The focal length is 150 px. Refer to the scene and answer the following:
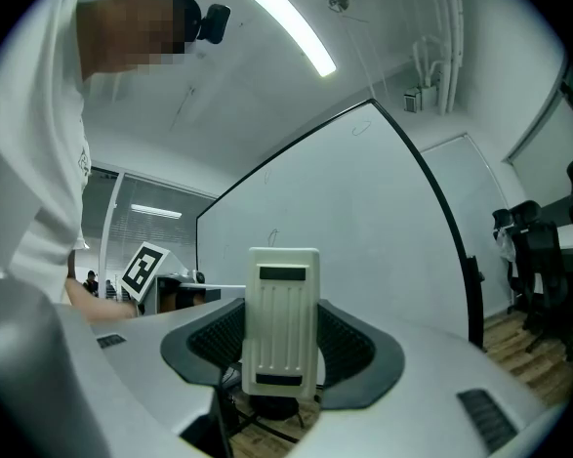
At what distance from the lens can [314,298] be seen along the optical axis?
0.098 metres

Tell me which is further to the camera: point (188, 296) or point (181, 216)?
point (181, 216)

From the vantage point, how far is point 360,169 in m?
0.394

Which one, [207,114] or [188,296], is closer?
[188,296]

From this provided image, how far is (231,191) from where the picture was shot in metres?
0.759

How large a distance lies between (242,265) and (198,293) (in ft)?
1.647

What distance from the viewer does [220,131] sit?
2.121 m

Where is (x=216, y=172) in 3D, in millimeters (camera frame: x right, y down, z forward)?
(-1080, -876, 2064)

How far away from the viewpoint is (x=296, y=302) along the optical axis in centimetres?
9.6

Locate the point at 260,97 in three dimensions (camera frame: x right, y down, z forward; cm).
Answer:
(-39.3, -200.4, 178.4)

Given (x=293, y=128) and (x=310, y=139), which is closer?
(x=310, y=139)

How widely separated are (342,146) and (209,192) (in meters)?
1.907

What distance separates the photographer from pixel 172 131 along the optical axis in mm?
1560

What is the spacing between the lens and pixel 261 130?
2.370 meters

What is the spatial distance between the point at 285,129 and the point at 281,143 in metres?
0.323

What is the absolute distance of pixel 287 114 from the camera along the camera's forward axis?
2.171 m

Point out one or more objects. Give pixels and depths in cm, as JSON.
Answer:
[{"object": "white ribbed eraser", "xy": [280, 318], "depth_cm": 9.1}]

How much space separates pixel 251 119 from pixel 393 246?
2743 millimetres
